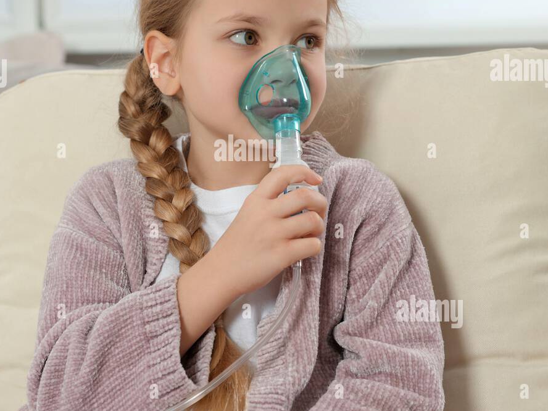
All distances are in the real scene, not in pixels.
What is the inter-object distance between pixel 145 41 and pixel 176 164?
0.59 ft

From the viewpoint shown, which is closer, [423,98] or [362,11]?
[423,98]

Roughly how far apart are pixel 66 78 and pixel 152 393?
58 cm

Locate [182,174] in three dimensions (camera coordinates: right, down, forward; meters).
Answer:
(-0.12, -0.04, 1.01)

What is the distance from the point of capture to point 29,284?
3.67ft

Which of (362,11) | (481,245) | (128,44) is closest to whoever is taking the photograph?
(481,245)

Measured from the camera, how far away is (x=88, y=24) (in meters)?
2.78

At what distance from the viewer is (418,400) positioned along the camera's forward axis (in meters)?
0.86

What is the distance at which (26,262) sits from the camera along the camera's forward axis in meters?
1.12

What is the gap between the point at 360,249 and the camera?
37.4 inches

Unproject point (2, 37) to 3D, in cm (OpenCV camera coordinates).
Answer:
(-103, -64, 281)

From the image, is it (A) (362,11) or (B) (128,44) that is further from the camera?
(A) (362,11)

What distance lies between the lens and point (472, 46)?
2.62m

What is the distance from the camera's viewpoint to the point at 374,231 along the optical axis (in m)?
0.95

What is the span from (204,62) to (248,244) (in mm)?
248

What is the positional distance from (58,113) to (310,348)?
555 millimetres

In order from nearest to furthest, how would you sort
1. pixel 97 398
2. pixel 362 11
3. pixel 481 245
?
pixel 97 398
pixel 481 245
pixel 362 11

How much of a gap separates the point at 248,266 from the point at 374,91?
391mm

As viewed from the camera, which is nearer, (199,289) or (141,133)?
(199,289)

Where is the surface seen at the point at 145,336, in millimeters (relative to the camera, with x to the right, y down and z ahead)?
(-145, 148, 853)

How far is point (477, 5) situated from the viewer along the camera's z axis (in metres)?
2.60

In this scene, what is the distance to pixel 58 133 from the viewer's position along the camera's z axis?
1.15m

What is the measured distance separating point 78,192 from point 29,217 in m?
0.17
